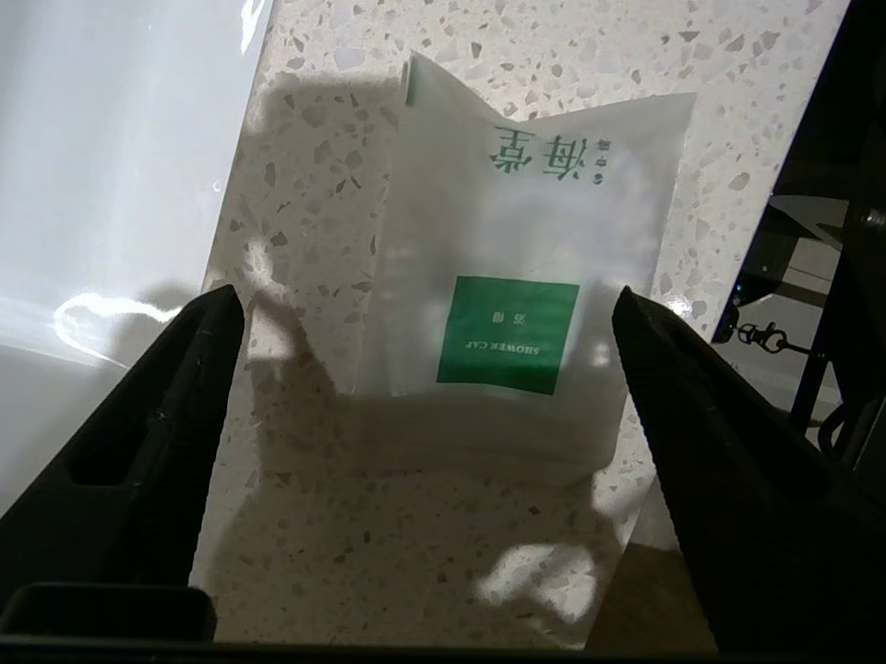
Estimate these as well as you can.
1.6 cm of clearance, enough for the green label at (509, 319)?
No
